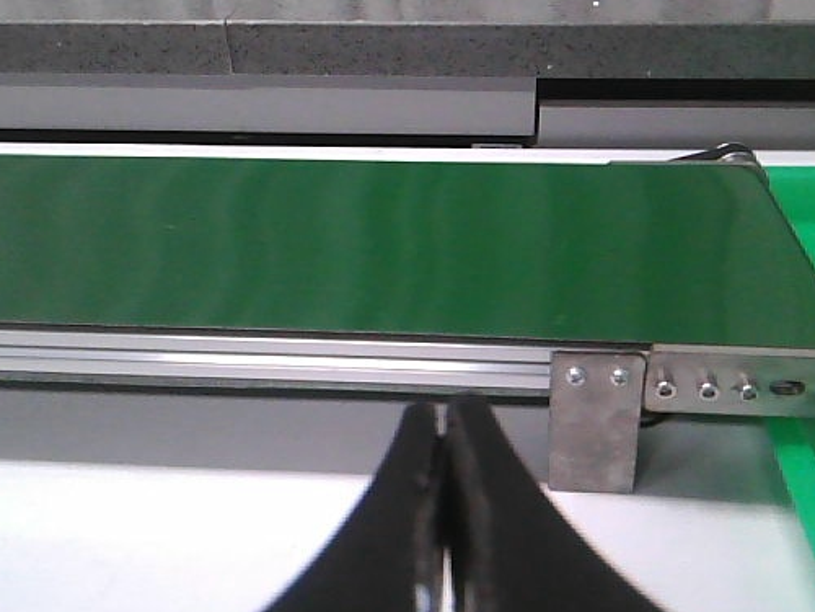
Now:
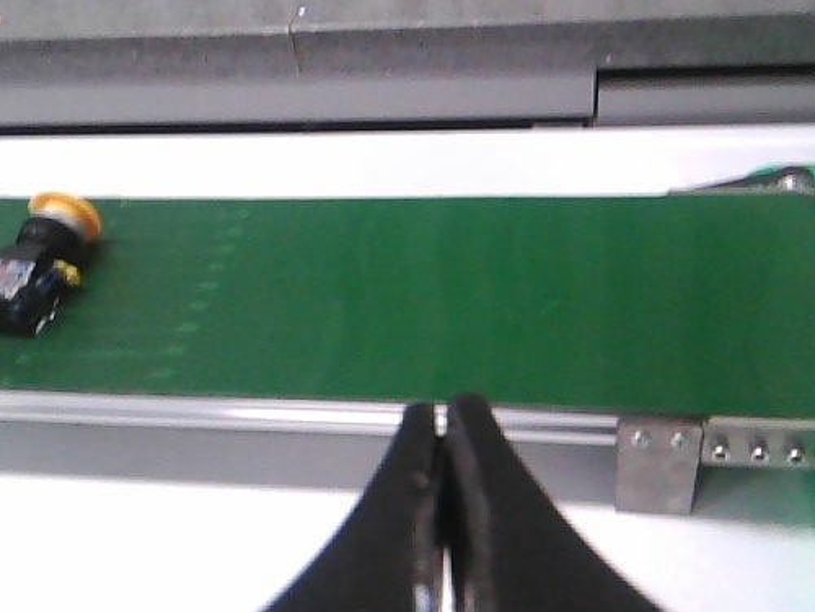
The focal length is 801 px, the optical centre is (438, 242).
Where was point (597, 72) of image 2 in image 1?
[538, 84]
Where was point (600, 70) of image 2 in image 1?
[541, 82]
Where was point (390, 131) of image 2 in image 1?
[325, 143]
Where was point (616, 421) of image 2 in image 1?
[550, 355]
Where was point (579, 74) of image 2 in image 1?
[520, 88]
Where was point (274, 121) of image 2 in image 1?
[204, 128]
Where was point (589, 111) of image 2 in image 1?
[529, 131]
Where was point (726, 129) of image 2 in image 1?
[667, 149]
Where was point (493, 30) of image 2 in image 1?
[434, 31]
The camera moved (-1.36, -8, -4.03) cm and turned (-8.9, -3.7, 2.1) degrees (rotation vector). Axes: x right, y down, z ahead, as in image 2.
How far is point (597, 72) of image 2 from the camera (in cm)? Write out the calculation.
Match in image 1: (538, 84)
Lens distortion: small
With the camera's turn undone = (538, 84) rotated by (8.9, 3.7, -2.1) degrees = (588, -58)
Disparity in y = -58 - 72 = -130 px
Pixels from centre = -58 - 242 = -300 px
Depth = (focal length * move down - pixels from centre * move ahead) / disparity = (801 * (-8) - (-300) * (-4.03)) / (-130) = (-6408 - 1209) / (-130) = -7617 / (-130) = 58.6 cm
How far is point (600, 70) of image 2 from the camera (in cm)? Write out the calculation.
Match in image 1: (541, 82)
Lens distortion: small
With the camera's turn undone = (541, 82) rotated by (8.9, 3.7, -2.1) degrees = (591, -60)
Disparity in y = -60 - 70 = -130 px
Pixels from centre = -60 - 242 = -302 px
Depth = (focal length * move down - pixels from centre * move ahead) / disparity = (801 * (-8) - (-302) * (-4.03)) / (-130) = (-6408 - 1217.06) / (-130) = -7625.06 / (-130) = 58.7 cm
